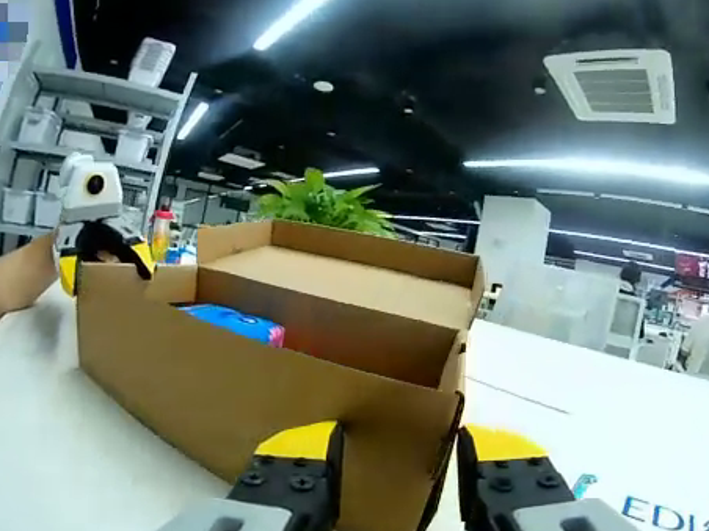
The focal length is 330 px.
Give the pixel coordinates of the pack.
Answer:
(232,323)

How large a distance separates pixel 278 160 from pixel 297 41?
283.6 cm

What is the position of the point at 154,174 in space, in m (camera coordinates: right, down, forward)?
(-1.486, -0.674, 2.047)

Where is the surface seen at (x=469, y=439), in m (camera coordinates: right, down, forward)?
(0.035, 0.055, 0.089)

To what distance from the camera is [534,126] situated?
2870 millimetres

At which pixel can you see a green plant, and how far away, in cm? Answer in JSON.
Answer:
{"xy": [322, 202], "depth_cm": 83.6}

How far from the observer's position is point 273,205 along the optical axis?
877 millimetres

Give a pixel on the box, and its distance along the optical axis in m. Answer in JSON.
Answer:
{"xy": [129, 312], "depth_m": 0.165}

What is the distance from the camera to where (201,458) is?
15.6 centimetres

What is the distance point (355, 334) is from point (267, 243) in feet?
0.76

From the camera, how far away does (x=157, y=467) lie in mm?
141

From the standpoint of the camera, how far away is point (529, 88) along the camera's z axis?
232.4 centimetres

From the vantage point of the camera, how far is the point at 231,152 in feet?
16.84

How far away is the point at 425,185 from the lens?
5.31 meters

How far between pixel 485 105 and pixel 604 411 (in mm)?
3267

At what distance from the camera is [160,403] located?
163 mm

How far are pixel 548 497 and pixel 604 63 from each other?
251.1cm

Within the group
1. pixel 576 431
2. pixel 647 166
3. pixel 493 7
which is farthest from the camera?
pixel 647 166

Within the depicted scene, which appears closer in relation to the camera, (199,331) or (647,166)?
(199,331)

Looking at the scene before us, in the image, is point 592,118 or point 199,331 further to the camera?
point 592,118
